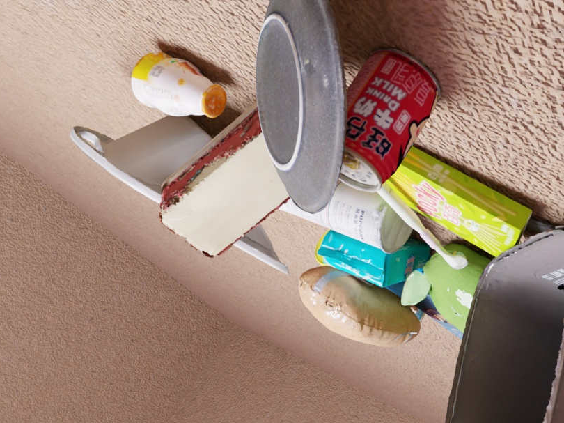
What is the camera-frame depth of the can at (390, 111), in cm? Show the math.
Edge pixels: (416, 59), (341, 181)
Physical size across the view ≈ 11.1 cm
Size in the image = √((416 - 341)² + (181 - 59)²) = 143 px
Focal length ≈ 640 px
Depth = focal length × physical size / size in the image = 640 × 11.1 / 143 = 49.7 cm
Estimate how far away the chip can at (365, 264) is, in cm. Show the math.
Edge pixels: (315, 247), (428, 259)
Physical size across the view ≈ 17.3 cm
Size in the image = √((428 - 315)² + (259 - 247)²) = 114 px
Depth = focal length × physical size / size in the image = 640 × 17.3 / 114 = 97.1 cm
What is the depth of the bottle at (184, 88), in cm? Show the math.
Edge pixels: (133, 68), (225, 107)
Physical size across the view ≈ 11.0 cm
Size in the image = √((225 - 133)² + (107 - 68)²) = 100 px
Depth = focal length × physical size / size in the image = 640 × 11.0 / 100 = 70.4 cm
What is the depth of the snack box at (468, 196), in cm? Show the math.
Edge pixels: (396, 170), (519, 237)
Physical size across the view ≈ 13.7 cm
Size in the image = √((519 - 396)² + (237 - 170)²) = 140 px
Depth = focal length × physical size / size in the image = 640 × 13.7 / 140 = 62.6 cm
